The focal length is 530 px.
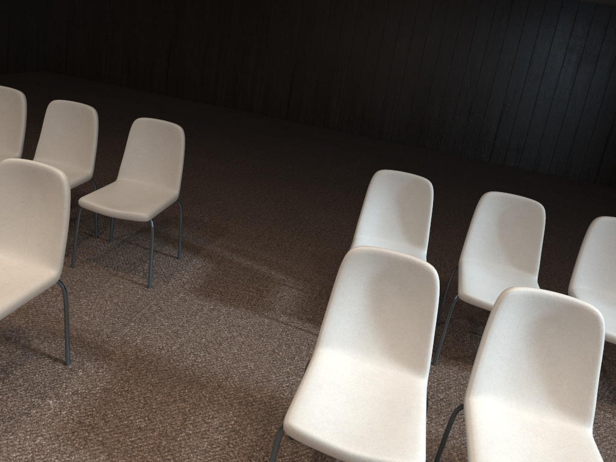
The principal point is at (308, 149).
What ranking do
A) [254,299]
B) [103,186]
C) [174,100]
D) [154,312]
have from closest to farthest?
1. [154,312]
2. [254,299]
3. [103,186]
4. [174,100]

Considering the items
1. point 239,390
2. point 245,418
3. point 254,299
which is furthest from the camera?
point 254,299

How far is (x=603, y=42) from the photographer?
7.27m

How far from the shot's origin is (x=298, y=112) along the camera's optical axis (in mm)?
8455

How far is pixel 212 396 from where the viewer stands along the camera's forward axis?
236 cm

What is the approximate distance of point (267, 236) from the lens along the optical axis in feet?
13.5

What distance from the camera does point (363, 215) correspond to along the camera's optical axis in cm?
314

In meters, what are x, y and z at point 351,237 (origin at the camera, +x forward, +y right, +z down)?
(4.34, 0.36, 0.72)

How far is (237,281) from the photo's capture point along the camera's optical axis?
132 inches

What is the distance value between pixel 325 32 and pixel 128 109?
10.3 feet

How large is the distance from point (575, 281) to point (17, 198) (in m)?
2.89

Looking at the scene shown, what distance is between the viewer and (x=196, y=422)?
2.20 metres

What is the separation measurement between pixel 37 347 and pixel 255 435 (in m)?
1.13

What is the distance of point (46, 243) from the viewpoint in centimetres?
230

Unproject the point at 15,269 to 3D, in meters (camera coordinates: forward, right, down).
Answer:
(2.26, -1.26, 0.52)

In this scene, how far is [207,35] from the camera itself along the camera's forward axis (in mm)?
8535

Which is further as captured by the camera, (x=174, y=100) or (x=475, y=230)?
(x=174, y=100)

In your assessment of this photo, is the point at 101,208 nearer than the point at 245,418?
No

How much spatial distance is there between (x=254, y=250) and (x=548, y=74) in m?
5.60

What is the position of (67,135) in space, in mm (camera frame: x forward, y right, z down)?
(3550, -1618, -94)

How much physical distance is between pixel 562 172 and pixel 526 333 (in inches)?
258

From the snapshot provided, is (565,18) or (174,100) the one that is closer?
(565,18)

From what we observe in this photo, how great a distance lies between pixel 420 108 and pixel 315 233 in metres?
4.27
